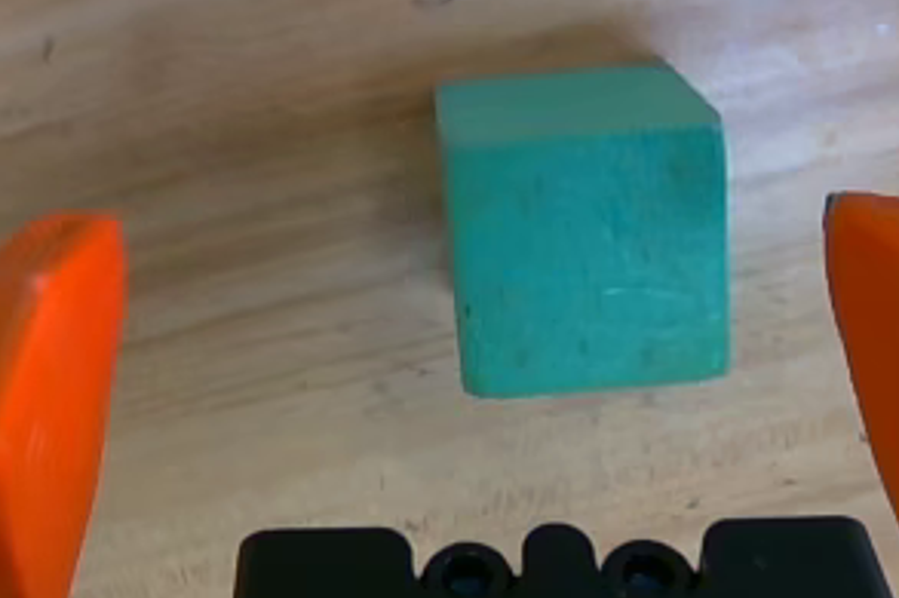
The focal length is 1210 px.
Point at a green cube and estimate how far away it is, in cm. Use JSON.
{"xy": [587, 222], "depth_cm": 17.3}
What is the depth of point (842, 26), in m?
0.205
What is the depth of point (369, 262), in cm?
21.8
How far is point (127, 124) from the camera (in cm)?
21.1
